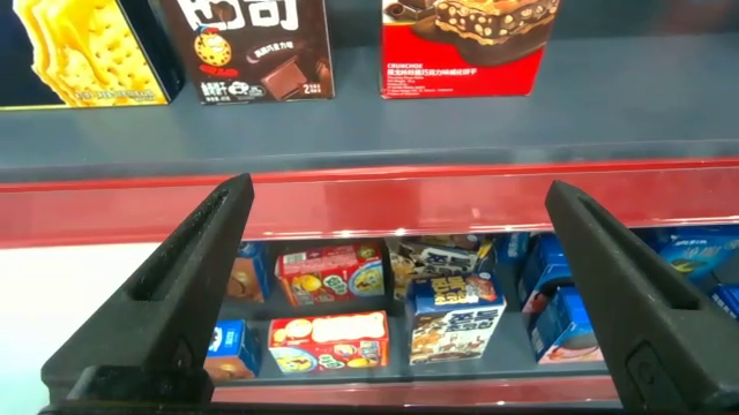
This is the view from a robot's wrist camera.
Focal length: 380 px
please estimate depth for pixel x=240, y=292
I'd say 604mm.
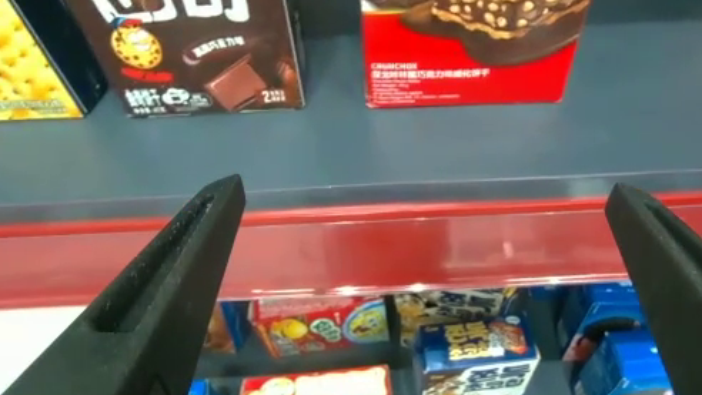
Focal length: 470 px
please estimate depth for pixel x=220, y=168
I'd say 227mm.
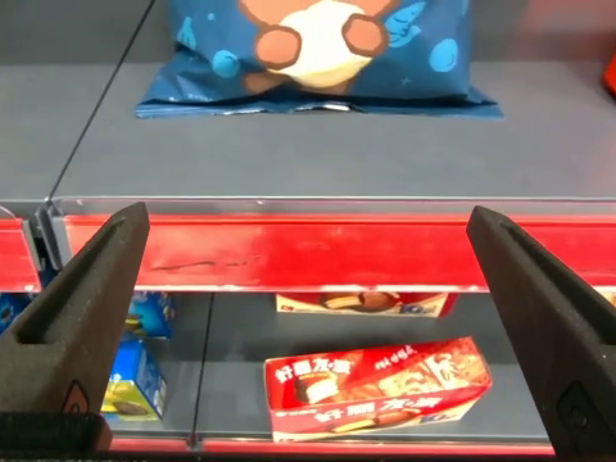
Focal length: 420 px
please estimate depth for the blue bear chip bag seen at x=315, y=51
I'd say 218mm.
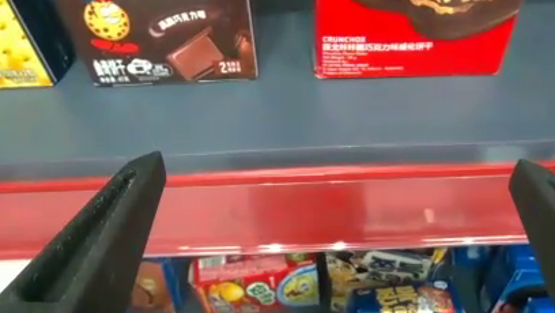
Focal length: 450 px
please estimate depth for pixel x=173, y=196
I'd say 215mm.
